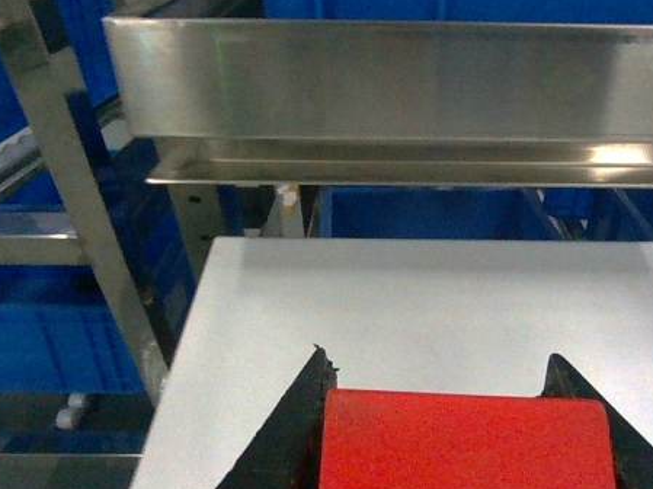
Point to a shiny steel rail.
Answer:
[476, 82]

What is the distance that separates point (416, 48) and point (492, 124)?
0.064m

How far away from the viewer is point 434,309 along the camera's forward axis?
1.326 ft

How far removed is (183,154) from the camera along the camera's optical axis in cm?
42.0

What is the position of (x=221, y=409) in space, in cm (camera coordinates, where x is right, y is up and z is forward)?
(-6.2, -9.9, 35.9)

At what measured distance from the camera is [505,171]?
0.371 meters

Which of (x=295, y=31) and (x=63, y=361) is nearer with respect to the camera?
(x=295, y=31)

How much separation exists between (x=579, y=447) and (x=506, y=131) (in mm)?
294

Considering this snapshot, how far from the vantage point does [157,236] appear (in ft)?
2.246

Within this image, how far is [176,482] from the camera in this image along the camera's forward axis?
1.079ft

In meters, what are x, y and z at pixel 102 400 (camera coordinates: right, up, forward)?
(-0.358, -0.252, 0.982)

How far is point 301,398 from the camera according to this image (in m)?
0.076

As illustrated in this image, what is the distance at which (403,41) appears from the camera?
0.315 meters

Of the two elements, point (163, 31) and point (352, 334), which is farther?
point (352, 334)

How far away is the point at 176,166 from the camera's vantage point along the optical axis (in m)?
0.408

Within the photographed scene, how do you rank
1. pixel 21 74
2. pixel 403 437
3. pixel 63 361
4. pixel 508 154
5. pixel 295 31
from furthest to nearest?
1. pixel 63 361
2. pixel 21 74
3. pixel 508 154
4. pixel 295 31
5. pixel 403 437

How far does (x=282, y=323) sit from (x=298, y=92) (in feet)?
0.514

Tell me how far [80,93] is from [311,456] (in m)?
0.506
